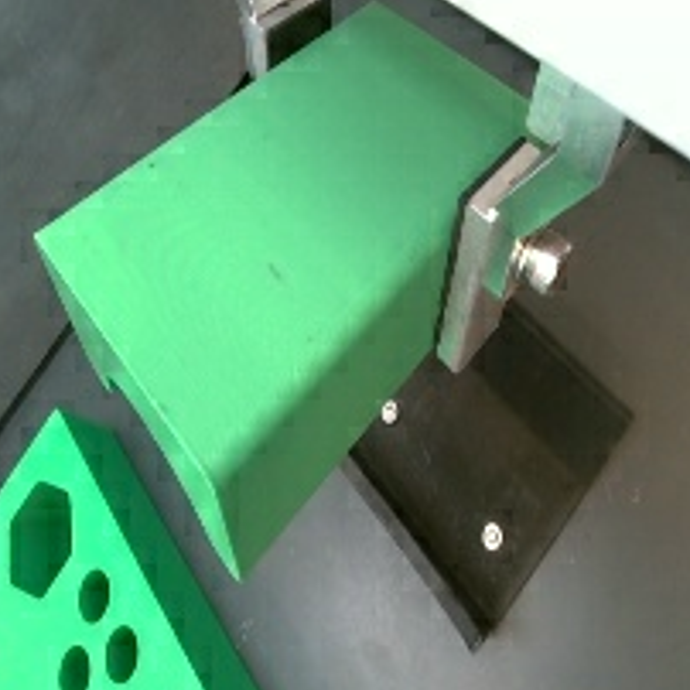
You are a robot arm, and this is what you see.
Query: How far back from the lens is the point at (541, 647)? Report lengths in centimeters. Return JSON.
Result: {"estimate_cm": 26.6}
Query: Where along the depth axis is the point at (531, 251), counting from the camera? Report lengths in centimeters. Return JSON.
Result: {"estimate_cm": 11.5}
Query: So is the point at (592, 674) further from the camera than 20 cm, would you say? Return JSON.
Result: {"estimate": true}
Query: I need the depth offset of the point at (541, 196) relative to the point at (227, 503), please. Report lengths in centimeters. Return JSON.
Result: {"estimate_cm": 2.0}
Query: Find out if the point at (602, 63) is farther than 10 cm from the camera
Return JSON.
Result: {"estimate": false}
